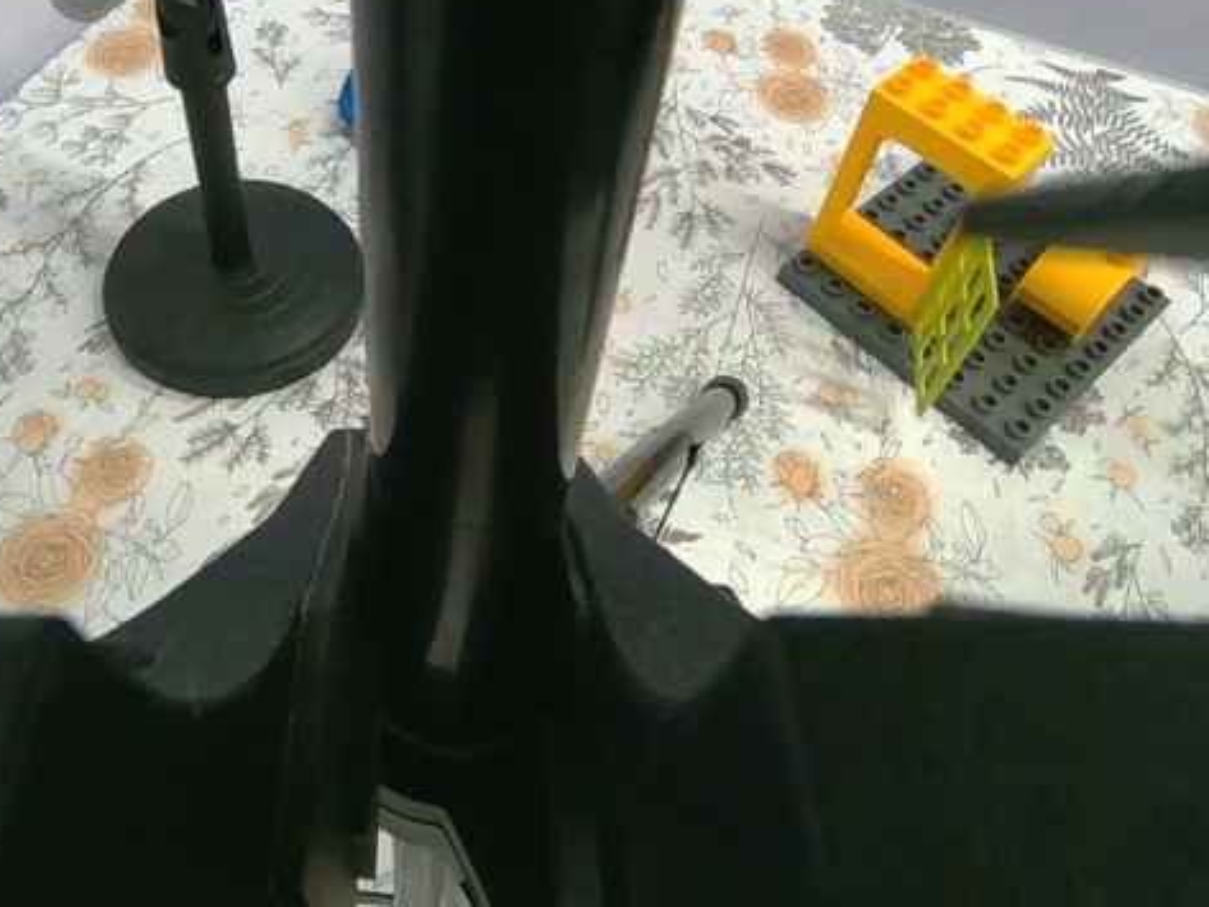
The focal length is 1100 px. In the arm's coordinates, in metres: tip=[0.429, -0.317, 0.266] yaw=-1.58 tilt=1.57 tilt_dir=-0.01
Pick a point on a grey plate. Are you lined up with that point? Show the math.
Grey plate: pixel (1010, 404)
Where the gripper would land if lowered vertically: (434, 880)
Gap right in the picture ≈ 0.237 m
Gap up in the picture ≈ 0.179 m
Picture right, in the arm's axes = (cos(yaw), sin(yaw)) = (cos(-1.58), sin(-1.58)) = (-0.009, -1.000)
Picture up, in the arm's axes = (-sin(yaw), cos(yaw)) = (1.000, -0.009)
Move = gap right × picture right + gap up × picture up = 0.237 × (-0.009, -1.000) + 0.179 × (1.000, -0.009) = (0.177, -0.239) m
Goal = tip + move = (0.429, -0.317) + (0.177, -0.239) = (0.606, -0.556) m
Distance to move = √(0.177² + (-0.239)²) = 0.297 m
Lined up (within 0.02 m)? 0.297 ≥ 0.02, so no
